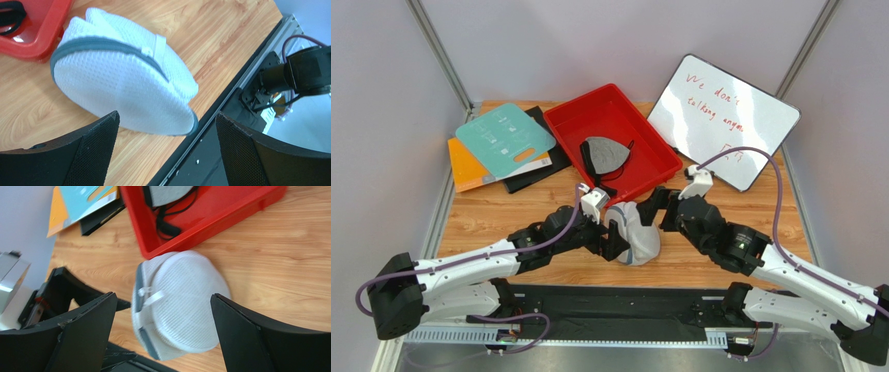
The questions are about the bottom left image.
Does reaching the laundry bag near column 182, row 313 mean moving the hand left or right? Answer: For the laundry bag near column 182, row 313, it's right.
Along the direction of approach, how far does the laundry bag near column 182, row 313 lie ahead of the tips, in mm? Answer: The laundry bag near column 182, row 313: 35 mm.
